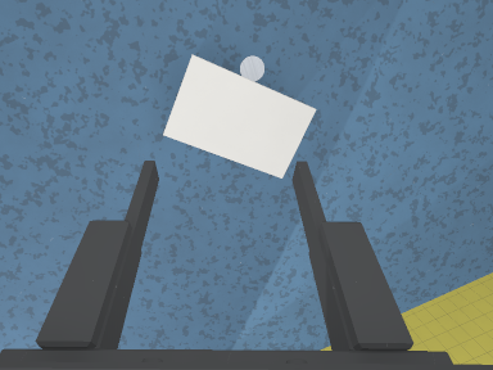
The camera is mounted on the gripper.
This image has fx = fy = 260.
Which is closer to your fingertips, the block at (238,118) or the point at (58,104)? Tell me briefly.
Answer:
The block at (238,118) is closer.
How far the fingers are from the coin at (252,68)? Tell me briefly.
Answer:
It's 15.5 cm.
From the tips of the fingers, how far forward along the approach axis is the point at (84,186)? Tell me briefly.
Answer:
8.6 cm along the approach axis.
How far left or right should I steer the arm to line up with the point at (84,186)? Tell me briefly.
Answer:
Just about 15.0 cm to the left.
